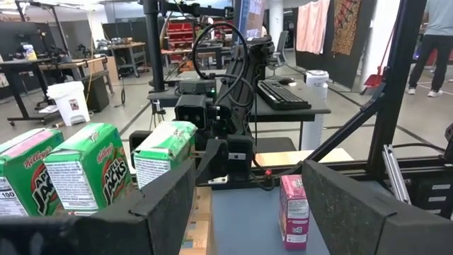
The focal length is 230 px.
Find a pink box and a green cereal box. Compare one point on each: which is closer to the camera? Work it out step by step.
Pink box: pixel (294, 210), depth ≈ 38.8 cm
Green cereal box: pixel (165, 149), depth ≈ 20.4 cm
Depths: 20.4 < 38.8
Closer: green cereal box
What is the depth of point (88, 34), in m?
4.448
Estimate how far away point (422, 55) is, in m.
3.383
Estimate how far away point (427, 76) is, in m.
4.483
